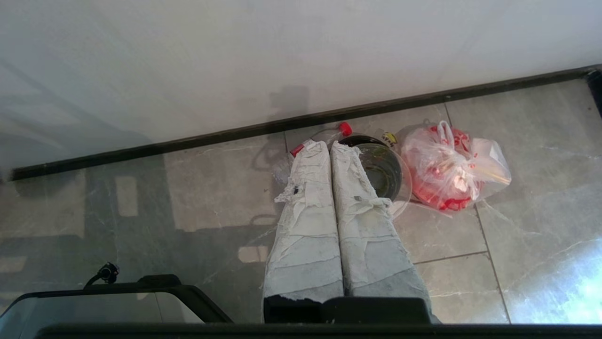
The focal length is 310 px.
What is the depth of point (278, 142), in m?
0.757
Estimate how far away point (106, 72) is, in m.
0.456
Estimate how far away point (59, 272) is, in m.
0.708
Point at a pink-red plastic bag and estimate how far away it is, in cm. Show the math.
Position in the image: (456, 163)
Opposite edges: (411, 177), (500, 150)
Size in pixels = sqrt((500 - 411)^2 + (177 - 150)^2) = 93 px
Real size ≈ 18.9 cm
Distance = focal length * real size / size in pixels = 310 * 18.9 / 93 = 63.0 cm
